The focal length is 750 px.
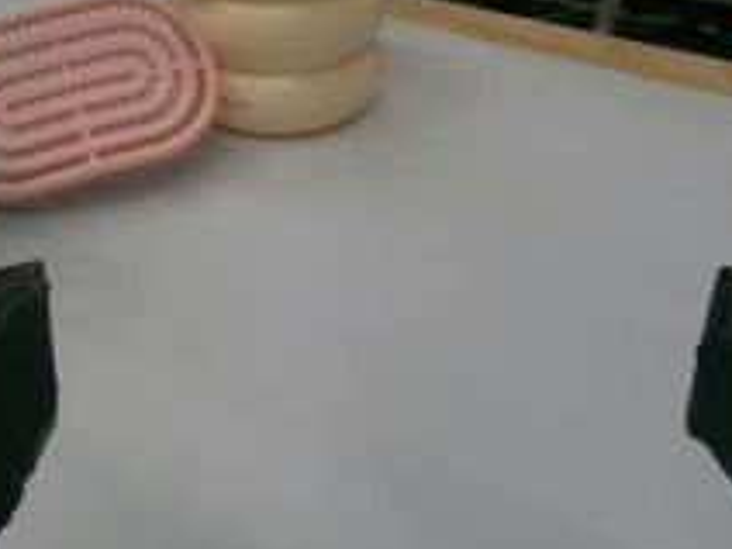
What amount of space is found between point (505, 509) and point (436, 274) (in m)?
0.097

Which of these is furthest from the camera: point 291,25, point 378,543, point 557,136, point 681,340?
point 557,136

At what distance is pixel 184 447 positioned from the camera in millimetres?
213

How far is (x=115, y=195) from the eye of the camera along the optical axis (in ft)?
1.001

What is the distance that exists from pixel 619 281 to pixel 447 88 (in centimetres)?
15.8

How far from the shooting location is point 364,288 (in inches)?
10.61

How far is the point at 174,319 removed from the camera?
25.2 centimetres

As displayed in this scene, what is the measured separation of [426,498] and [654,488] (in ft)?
0.207

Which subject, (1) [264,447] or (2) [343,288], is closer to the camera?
(1) [264,447]

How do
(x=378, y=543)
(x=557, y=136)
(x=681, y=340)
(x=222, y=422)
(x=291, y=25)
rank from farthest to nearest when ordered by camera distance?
(x=557, y=136), (x=291, y=25), (x=681, y=340), (x=222, y=422), (x=378, y=543)

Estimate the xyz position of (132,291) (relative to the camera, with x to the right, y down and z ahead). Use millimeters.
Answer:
(-83, 6, 261)

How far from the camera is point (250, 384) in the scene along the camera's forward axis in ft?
0.763

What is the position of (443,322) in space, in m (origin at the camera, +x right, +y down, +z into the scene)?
(0.026, 0.016, 0.259)

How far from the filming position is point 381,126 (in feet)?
1.177

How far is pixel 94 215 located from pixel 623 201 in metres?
0.216

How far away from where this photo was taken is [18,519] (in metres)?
0.191

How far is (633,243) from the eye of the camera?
11.74 inches

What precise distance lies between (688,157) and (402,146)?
5.03 inches

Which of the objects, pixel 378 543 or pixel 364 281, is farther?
pixel 364 281

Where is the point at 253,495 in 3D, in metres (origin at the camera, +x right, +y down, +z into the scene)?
(-0.031, 0.060, 0.203)

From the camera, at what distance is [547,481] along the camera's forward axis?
0.213 m

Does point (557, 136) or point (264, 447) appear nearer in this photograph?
point (264, 447)
